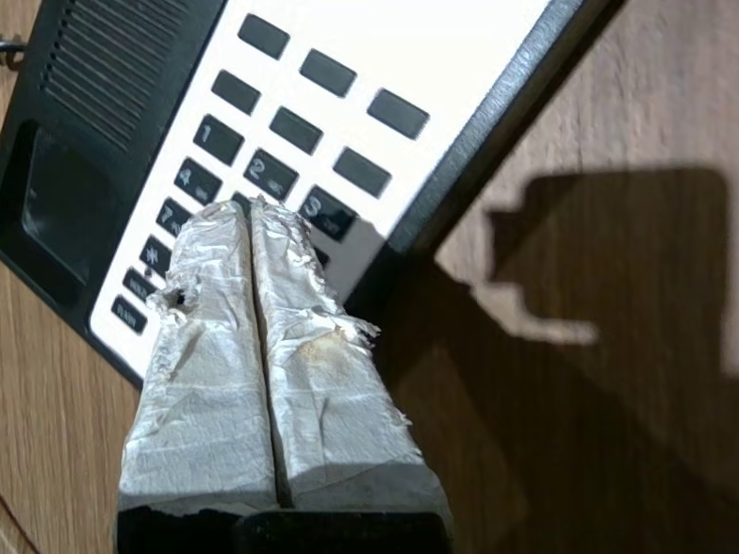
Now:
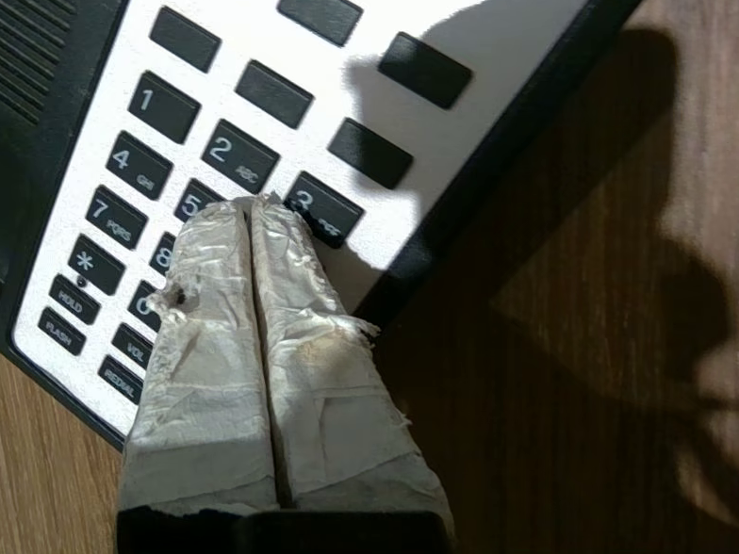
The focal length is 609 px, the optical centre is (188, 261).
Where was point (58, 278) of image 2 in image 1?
[130, 270]
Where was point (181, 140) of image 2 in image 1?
[229, 164]
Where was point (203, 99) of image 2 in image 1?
[246, 134]
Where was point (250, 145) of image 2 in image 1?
[278, 166]
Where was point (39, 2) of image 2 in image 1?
[134, 66]
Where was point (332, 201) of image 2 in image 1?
[334, 206]
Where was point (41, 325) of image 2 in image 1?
[114, 309]
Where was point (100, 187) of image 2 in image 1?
[168, 199]
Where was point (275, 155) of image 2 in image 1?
[295, 173]
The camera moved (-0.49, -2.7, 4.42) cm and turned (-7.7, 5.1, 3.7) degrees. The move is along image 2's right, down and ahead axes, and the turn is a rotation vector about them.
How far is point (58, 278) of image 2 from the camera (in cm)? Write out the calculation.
Same point in image 1: (130, 270)
Lens distortion: small
Without the rotation = (130, 270) rotated by (7.7, -5.1, -3.7) degrees = (72, 193)
Shift in y = 193 - 278 = -85 px
Pixels from centre = 193 - 261 = -68 px
Depth = (focal length × move down - pixels from centre × move ahead) / shift = (609 × (-2.7) - (-68) × 4.42) / (-85) = (-1644.3 - (-300.56)) / (-85) = -1343.74 / (-85) = 15.8 cm
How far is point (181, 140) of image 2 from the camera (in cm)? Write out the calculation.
Same point in image 1: (229, 164)
Lens distortion: small
Without the rotation = (229, 164) rotated by (7.7, -5.1, -3.7) degrees = (166, 77)
Shift in y = 77 - 140 = -63 px
Pixels from centre = 77 - 261 = -184 px
Depth = (focal length × move down - pixels from centre × move ahead) / shift = (609 × (-2.7) - (-184) × 4.42) / (-63) = (-1644.3 - (-813.28)) / (-63) = -831.02 / (-63) = 13.2 cm
